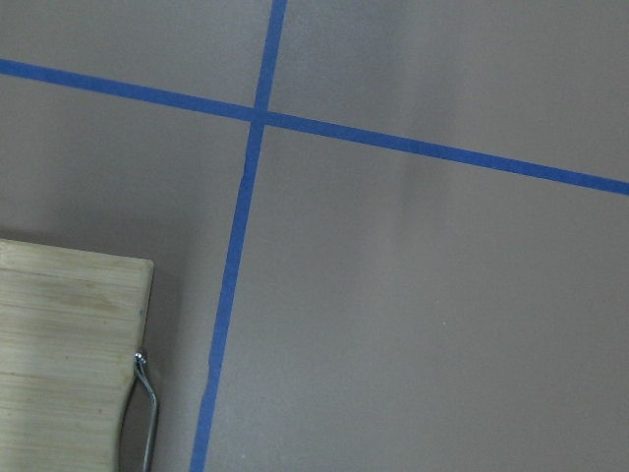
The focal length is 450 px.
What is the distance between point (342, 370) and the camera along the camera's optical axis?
0.341 m

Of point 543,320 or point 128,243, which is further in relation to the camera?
point 543,320

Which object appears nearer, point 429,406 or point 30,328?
point 30,328

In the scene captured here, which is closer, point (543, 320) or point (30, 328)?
point (30, 328)

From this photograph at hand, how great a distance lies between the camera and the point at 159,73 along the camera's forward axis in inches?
12.88

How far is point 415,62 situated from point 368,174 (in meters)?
0.094

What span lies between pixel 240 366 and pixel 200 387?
0.032 meters

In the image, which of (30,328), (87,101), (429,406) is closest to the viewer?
(30,328)

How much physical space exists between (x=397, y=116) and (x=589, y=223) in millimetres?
178

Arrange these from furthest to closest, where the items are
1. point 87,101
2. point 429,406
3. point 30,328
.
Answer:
point 429,406 > point 87,101 > point 30,328

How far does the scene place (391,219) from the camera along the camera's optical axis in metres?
0.346

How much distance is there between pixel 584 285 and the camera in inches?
14.31

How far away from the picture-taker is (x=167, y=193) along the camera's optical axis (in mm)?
327

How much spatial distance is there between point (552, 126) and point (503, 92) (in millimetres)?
48

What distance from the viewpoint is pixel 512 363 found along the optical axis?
0.356m

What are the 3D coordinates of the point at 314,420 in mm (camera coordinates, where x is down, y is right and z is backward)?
(138, -1, -339)

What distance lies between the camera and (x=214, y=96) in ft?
1.088

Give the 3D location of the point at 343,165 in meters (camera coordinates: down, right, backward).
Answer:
(-0.052, 0.021, -0.342)

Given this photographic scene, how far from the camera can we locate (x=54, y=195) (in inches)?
12.54

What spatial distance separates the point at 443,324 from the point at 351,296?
0.248ft

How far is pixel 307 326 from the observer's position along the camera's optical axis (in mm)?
339

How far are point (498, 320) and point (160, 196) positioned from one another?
0.273 m

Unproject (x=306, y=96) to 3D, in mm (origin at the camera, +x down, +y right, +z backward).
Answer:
(-103, -7, -339)
